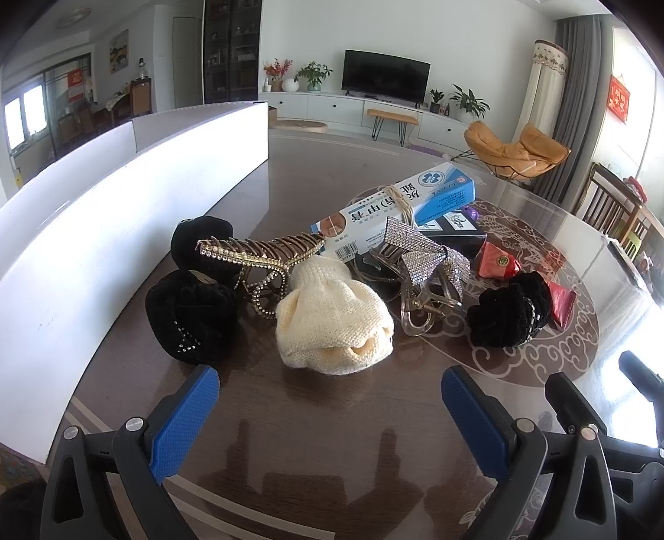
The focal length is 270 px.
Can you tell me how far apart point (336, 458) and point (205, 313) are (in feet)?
0.429

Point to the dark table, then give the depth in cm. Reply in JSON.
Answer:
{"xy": [334, 446], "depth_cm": 14.7}

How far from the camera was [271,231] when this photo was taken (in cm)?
31.9

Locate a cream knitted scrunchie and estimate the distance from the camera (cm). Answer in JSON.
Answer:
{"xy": [334, 320], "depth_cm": 15.2}

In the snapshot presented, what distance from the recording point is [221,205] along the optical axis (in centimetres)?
35.1

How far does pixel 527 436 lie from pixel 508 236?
1.318ft

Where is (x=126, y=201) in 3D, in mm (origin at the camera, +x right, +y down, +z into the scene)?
(-177, -63, 179)

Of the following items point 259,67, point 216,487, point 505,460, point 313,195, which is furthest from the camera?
point 259,67

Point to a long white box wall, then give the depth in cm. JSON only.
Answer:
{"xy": [118, 216], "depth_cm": 17.4}

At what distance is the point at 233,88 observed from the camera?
10.551 ft

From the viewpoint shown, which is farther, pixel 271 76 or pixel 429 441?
pixel 271 76

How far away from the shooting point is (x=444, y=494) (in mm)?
120

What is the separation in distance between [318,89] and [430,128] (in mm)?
1572

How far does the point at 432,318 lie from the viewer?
0.697ft

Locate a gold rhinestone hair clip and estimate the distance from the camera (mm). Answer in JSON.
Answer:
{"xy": [260, 255], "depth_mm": 185}

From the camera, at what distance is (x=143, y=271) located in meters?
0.226

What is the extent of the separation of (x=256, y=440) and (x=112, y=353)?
5.93 inches

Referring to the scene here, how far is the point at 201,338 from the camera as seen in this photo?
0.167m

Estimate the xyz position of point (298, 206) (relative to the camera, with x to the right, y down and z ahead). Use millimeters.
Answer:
(-47, -89, 373)

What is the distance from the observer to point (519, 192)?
1.937 ft

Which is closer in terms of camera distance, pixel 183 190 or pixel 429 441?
pixel 429 441
